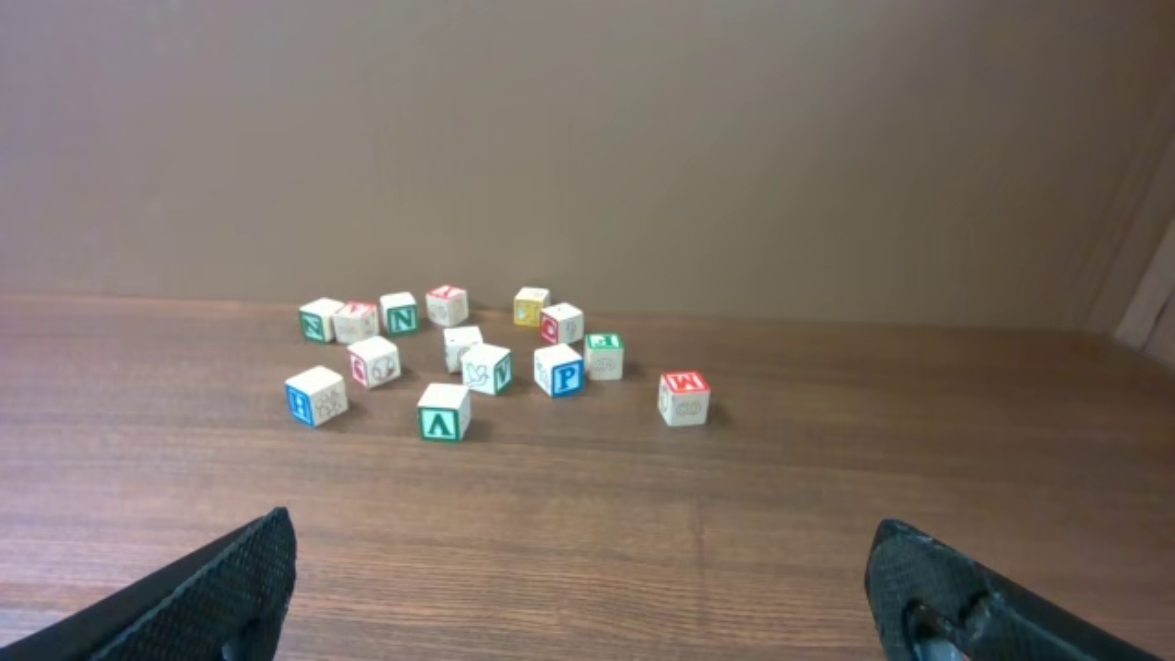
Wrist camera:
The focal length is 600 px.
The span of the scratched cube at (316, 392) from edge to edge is 4.1 cm.
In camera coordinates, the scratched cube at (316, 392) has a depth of 42.9 cm.
